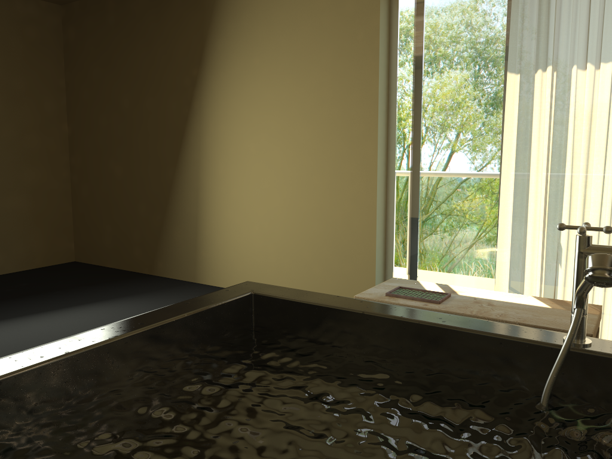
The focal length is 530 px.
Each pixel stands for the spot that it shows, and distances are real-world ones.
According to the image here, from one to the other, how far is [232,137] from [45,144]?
2271 mm

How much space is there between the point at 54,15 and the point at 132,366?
529 cm

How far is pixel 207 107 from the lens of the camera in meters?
4.48

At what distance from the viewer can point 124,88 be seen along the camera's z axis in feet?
16.5

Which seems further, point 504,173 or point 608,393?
point 504,173

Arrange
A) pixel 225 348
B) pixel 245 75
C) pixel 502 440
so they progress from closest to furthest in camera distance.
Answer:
1. pixel 502 440
2. pixel 225 348
3. pixel 245 75

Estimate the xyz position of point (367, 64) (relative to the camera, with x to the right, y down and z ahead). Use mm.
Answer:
(421, -1077, 3645)

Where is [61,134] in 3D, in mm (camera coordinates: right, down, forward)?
(-2542, -902, 5517)

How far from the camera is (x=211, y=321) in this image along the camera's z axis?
138 centimetres

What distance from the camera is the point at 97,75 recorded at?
5.21 m

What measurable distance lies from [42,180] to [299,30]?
10.4ft

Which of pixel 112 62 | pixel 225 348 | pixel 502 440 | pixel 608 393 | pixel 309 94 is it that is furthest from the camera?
pixel 112 62

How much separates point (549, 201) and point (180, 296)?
2.82 m

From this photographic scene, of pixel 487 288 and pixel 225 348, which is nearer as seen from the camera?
pixel 225 348

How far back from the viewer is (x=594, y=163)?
2937mm

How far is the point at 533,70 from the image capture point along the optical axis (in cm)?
304

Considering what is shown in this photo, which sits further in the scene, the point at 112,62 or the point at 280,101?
the point at 112,62

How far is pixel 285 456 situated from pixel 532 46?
9.48 feet

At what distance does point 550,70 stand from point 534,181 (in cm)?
63

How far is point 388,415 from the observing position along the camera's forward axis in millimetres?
1027

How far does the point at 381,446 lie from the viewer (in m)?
0.91

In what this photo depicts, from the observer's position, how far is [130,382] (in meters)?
1.17

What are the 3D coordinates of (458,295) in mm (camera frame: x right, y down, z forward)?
(809, 393, 2808)
